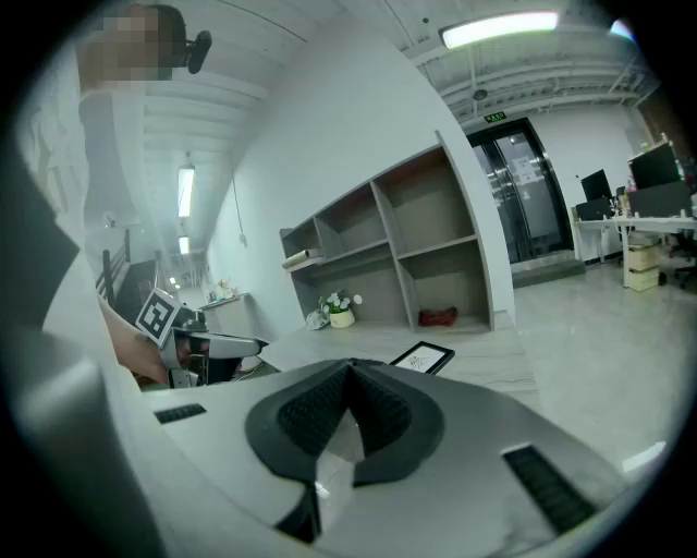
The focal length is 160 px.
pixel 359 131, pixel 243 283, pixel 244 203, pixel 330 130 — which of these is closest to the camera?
pixel 359 131

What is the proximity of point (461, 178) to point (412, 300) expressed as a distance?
420mm

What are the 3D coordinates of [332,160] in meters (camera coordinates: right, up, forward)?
(-0.082, 0.589, 0.735)

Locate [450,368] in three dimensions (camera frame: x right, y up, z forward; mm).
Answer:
(238, -219, 316)

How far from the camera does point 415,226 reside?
1.899ft

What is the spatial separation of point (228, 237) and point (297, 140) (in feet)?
6.150

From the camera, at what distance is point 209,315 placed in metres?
1.355

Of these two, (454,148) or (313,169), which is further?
(313,169)

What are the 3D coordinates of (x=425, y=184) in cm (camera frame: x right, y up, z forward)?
(28.0, 33.3, 52.1)

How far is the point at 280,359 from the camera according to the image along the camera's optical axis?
614 mm

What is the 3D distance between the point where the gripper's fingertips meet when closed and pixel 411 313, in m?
0.489

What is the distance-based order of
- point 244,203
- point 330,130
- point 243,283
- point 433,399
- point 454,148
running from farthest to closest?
point 243,283 → point 244,203 → point 330,130 → point 454,148 → point 433,399

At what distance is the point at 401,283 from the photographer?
529mm

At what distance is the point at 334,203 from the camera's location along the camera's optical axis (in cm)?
62.7

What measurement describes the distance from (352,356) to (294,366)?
217mm

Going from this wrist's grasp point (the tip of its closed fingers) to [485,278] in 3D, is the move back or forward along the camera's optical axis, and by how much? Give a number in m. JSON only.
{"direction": "forward", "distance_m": 0.277}

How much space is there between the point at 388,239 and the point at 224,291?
7.524 ft

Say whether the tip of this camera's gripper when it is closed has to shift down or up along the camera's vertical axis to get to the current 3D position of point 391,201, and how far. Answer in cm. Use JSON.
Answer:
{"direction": "up", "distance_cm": 35.1}

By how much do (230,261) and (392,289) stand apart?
2.448 meters

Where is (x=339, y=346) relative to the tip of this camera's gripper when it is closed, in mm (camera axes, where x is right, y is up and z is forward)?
(-31, -229, 514)

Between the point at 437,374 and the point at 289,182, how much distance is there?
1231 mm

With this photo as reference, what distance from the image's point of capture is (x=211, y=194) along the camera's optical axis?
2018mm

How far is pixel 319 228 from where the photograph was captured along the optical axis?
0.714 meters

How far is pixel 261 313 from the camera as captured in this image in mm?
1723

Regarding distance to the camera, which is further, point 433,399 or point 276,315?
point 276,315

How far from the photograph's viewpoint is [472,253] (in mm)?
482

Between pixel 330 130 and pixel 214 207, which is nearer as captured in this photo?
pixel 330 130
